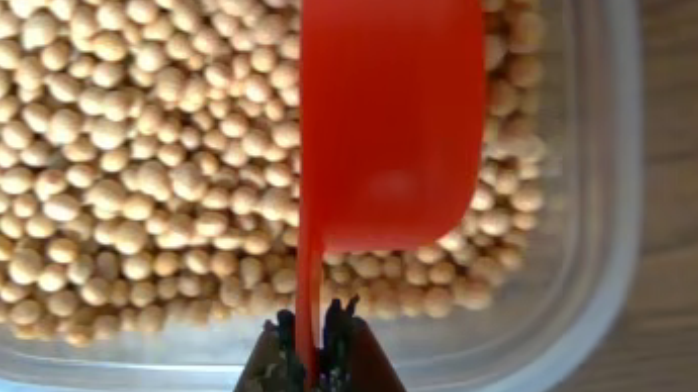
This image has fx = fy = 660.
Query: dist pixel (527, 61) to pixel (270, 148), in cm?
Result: 5.6 cm
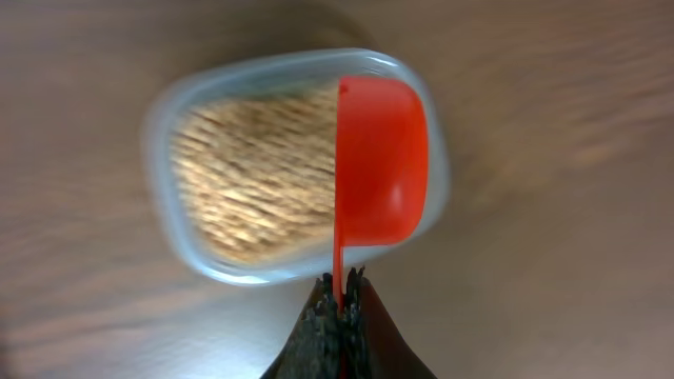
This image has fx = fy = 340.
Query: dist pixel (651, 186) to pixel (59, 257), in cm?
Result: 52.5 cm
